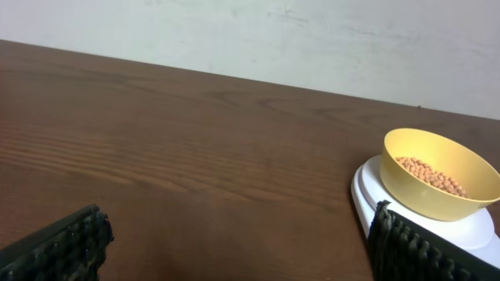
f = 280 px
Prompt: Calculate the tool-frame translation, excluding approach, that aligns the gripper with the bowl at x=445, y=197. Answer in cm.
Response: right: 19.1 cm and down: 10.1 cm

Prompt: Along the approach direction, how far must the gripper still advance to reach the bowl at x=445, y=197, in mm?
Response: about 133 mm

